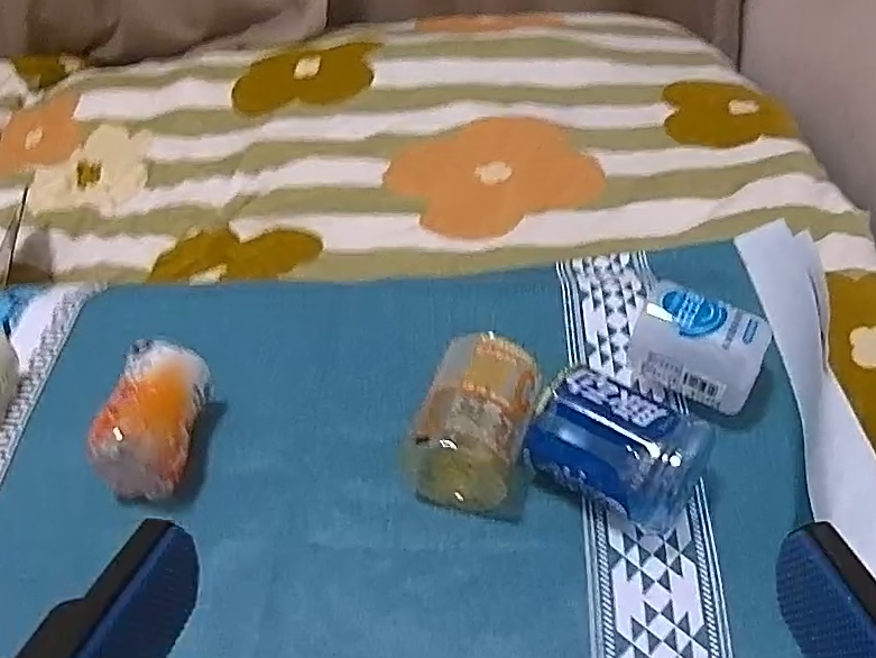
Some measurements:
Question: Looking from the camera, should the label 'the yellow-orange cup at (476, 416) is on the right of the blue cup at (616, 444)' be rejected?
A: no
B: yes
Answer: B

Question: If this photo were placed immediately to the left of another photo, would the blue cup at (616, 444) be closer to the join than to this photo's outer edge?
A: no
B: yes
Answer: B

Question: Pushing the yellow-orange cup at (476, 416) in a straight line until it touches the white-blue cup at (700, 343): which way does the yellow-orange cup at (476, 416) travel in the camera's view, left or right?
A: left
B: right
Answer: B

Question: Suppose the image is rotated 180 degrees. Which of the white-blue cup at (700, 343) or the blue cup at (616, 444) would end up nearer the top edge?
A: the blue cup
B: the white-blue cup
Answer: A

Question: Using only one horizontal arrow key, which one, right or left, walks a crosshair from the orange cup at (150, 421) onto the white-blue cup at (700, 343)?
A: right
B: left
Answer: A

